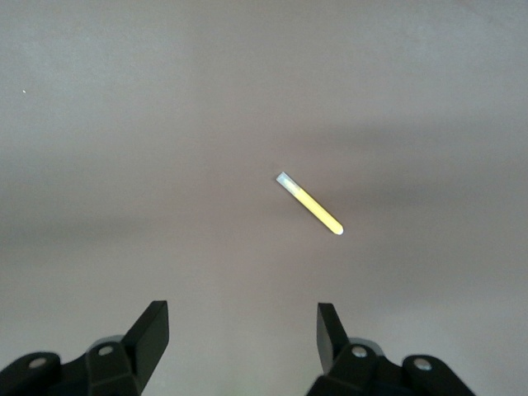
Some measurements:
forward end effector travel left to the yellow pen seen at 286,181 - 300 mm
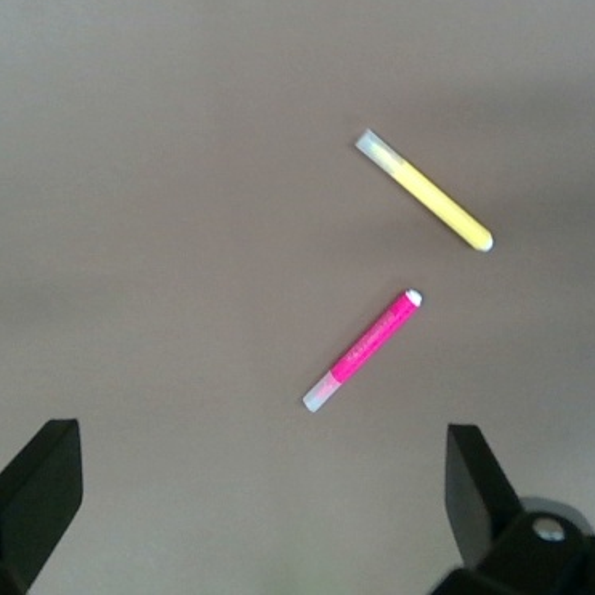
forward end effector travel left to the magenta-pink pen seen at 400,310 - 327 mm
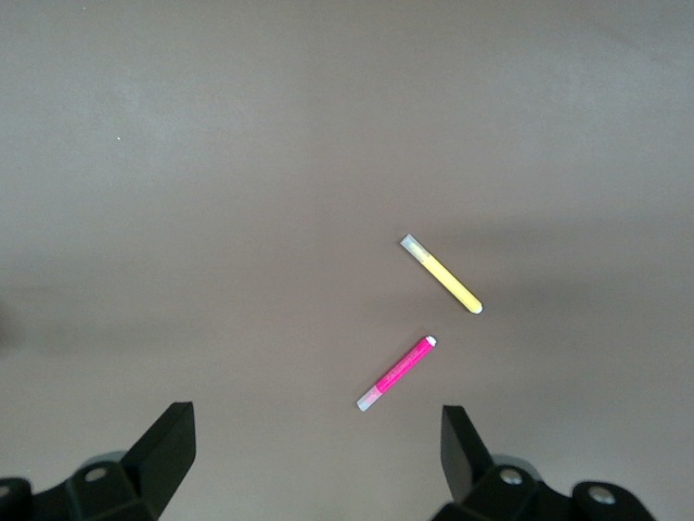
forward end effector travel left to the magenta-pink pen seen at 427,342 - 359 mm
